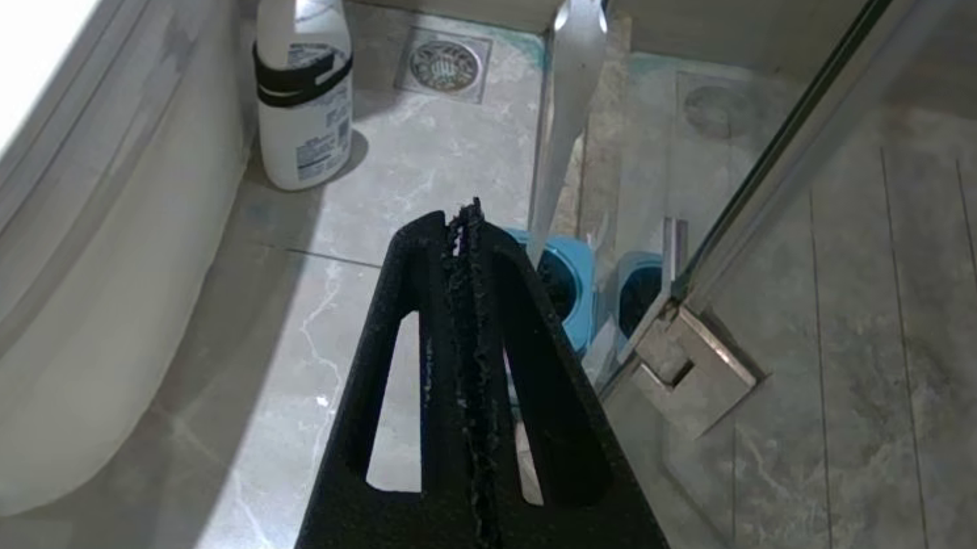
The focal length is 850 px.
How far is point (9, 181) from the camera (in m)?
0.351
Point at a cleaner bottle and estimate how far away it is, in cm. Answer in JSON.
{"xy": [302, 80], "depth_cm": 71.3}
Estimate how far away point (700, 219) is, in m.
0.417
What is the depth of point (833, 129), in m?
0.312
